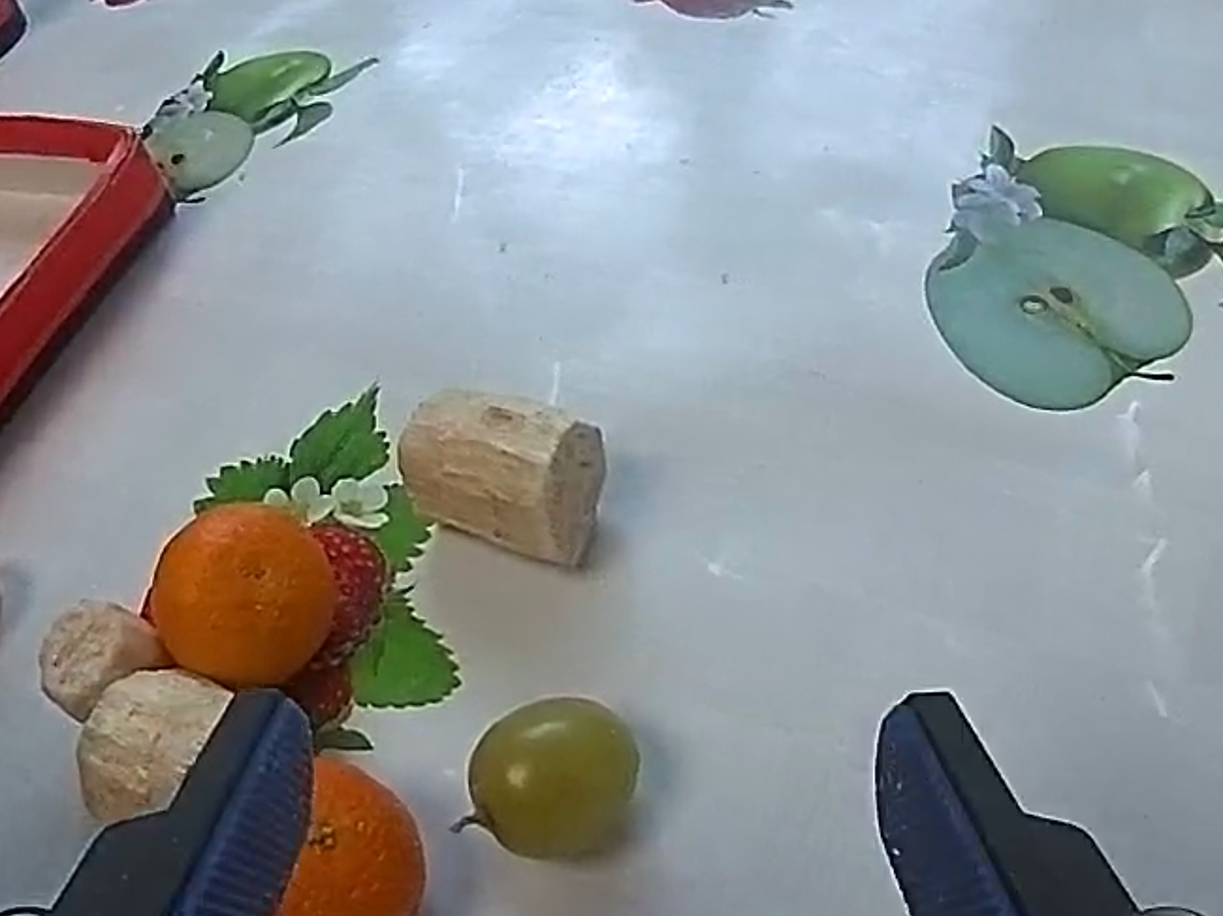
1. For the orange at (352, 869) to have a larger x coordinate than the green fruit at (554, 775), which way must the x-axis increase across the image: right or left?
Left.
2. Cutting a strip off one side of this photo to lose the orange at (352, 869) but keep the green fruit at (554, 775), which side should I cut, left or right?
Left.
